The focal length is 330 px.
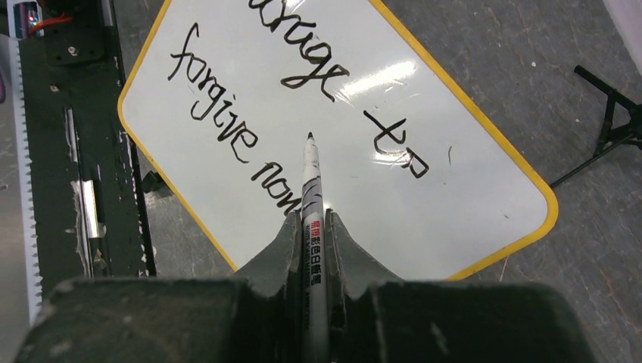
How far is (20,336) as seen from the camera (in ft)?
1.143

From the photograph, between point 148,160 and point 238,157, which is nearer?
point 238,157

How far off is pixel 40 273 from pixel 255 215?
26.2 cm

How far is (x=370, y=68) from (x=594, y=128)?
399mm

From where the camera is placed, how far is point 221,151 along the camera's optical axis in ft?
1.041

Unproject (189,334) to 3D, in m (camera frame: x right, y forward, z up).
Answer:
(-0.012, 0.030, -0.014)

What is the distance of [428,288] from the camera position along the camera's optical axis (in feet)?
0.109

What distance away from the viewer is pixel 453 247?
242 millimetres

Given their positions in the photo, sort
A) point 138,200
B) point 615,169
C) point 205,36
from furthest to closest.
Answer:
1. point 615,169
2. point 138,200
3. point 205,36

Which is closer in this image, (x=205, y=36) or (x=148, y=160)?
(x=205, y=36)

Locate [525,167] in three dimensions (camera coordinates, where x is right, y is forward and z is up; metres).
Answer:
(0.134, 0.210, 0.010)

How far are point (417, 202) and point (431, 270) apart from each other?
0.056 metres

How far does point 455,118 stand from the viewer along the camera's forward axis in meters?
0.221

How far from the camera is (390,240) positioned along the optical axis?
10.35 inches

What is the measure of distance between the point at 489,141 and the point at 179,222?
13.16 inches

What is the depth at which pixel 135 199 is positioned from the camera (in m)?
0.389

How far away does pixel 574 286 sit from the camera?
0.394m

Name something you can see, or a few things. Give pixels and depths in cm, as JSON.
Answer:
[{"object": "white marker", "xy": [310, 182], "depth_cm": 15.8}]
